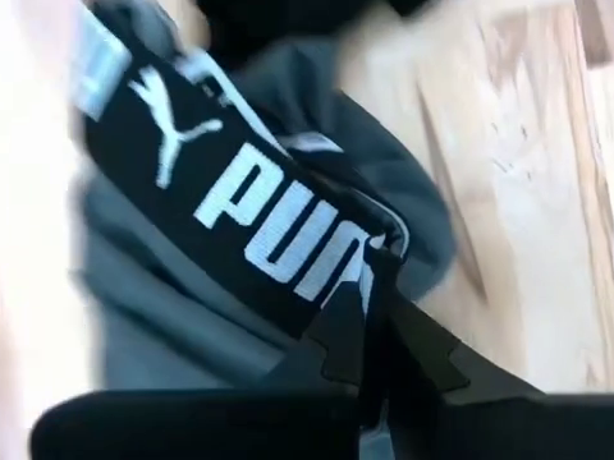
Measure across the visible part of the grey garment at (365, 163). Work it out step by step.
Real size: about 12.5 cm
Endpoints: (272, 47), (447, 266)
Size in the image = sqrt((447 - 272)^2 + (266 - 47)^2) = 280 px
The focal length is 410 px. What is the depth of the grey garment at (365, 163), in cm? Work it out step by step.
Depth = focal length * real size / size in the image = 410 * 12.5 / 280 = 18.3 cm
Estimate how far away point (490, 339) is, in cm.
18.6
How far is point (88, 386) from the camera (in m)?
0.21
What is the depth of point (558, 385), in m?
0.18
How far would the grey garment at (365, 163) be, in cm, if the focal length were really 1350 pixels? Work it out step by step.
Depth = focal length * real size / size in the image = 1350 * 12.5 / 280 = 60.3 cm
